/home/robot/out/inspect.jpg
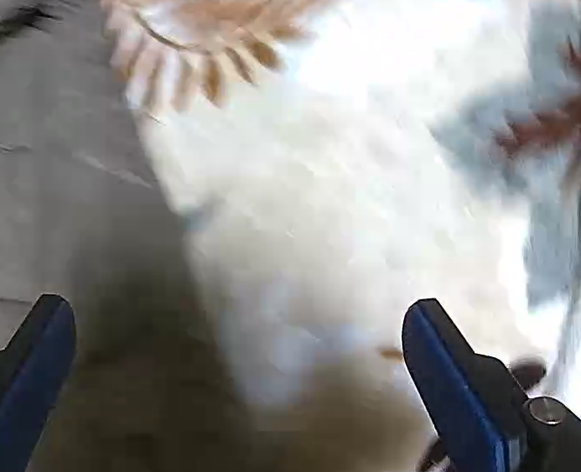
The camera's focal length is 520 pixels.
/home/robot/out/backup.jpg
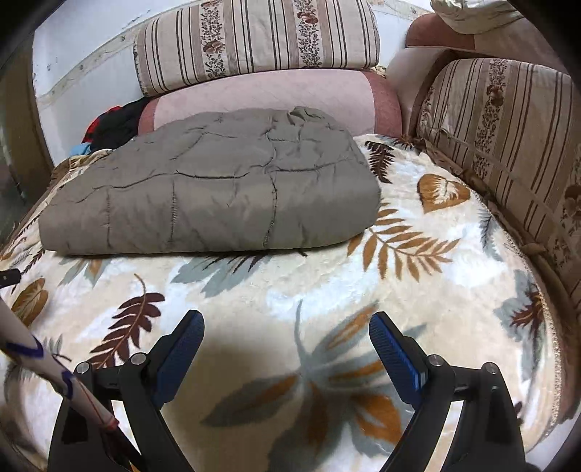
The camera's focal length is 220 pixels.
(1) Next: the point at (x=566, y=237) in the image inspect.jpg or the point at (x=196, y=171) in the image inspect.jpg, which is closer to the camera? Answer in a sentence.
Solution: The point at (x=566, y=237) in the image inspect.jpg is nearer the lens.
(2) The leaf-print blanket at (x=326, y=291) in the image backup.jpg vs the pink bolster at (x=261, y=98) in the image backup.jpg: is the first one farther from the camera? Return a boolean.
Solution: false
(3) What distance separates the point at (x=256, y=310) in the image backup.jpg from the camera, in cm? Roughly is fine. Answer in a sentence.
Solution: It's roughly 19 cm from the lens.
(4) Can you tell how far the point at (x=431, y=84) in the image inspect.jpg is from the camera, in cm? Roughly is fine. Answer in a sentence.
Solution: I'd estimate 22 cm.
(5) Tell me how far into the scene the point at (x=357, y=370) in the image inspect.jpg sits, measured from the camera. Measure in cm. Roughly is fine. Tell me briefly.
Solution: Looks like 19 cm.
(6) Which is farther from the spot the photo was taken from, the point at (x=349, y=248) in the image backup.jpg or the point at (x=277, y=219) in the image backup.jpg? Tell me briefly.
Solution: the point at (x=349, y=248) in the image backup.jpg
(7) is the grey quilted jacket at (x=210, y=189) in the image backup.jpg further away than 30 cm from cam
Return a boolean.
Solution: false
